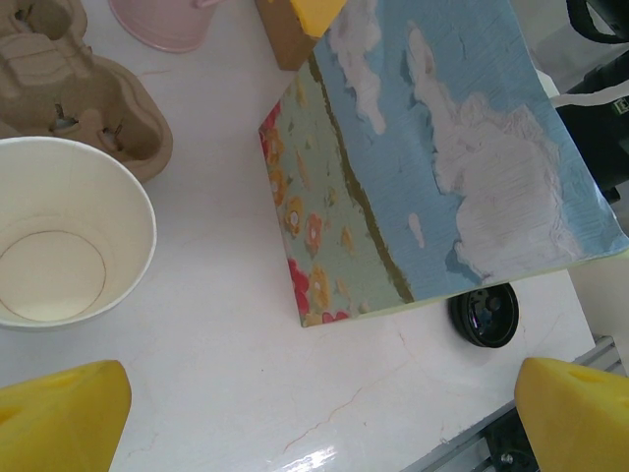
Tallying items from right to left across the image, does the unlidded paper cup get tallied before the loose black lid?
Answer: no
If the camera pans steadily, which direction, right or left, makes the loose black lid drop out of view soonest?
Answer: left
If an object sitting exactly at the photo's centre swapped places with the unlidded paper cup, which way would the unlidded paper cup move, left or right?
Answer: right
